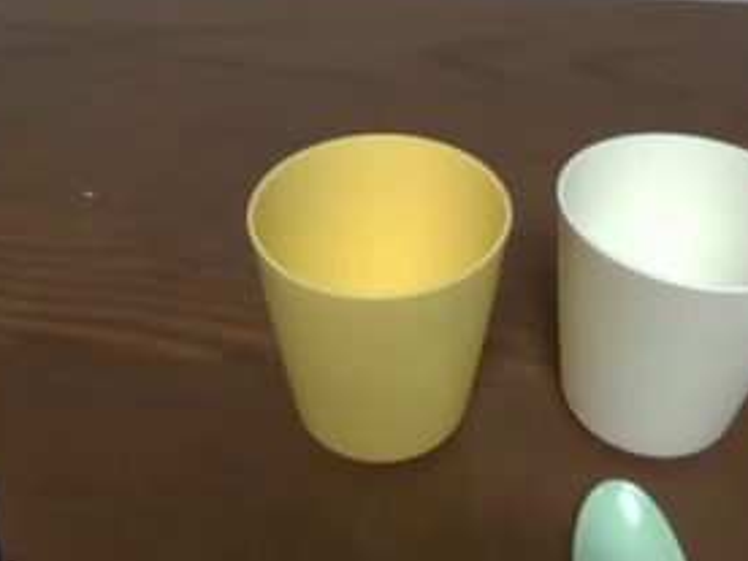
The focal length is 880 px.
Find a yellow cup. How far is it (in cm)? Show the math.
Pixel: (380, 207)
Opposite edges: (326, 446), (397, 137)
Apparent size = sqrt((397 - 326)^2 + (446 - 137)^2) = 317 px
Actual size ≈ 10.1 cm
Distance from the camera = focal length * actual size / apparent size = 880 * 10.1 / 317 = 28.0 cm
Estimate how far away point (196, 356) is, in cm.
32.0
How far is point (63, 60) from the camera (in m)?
0.509
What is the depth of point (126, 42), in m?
0.528
